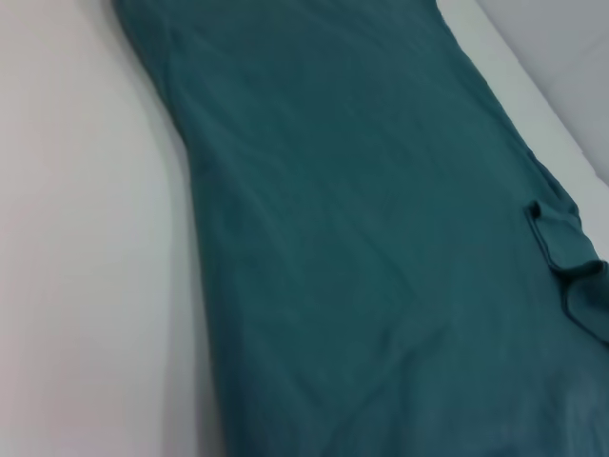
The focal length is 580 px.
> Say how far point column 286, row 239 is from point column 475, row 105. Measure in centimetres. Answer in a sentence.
distance from point column 286, row 239 to point column 475, row 105 is roughly 45.3 centimetres
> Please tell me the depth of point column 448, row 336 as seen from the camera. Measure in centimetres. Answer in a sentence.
The camera is separated from point column 448, row 336 by 32.4 centimetres.
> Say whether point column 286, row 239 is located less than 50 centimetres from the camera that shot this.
Yes.
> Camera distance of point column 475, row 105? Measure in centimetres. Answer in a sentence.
Looking through the camera, point column 475, row 105 is about 65.2 centimetres away.
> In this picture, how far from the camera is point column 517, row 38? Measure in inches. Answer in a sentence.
Point column 517, row 38 is at a depth of 41.9 inches.
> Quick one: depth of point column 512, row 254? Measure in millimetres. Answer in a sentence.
Point column 512, row 254 lies at roughly 459 millimetres from the camera.
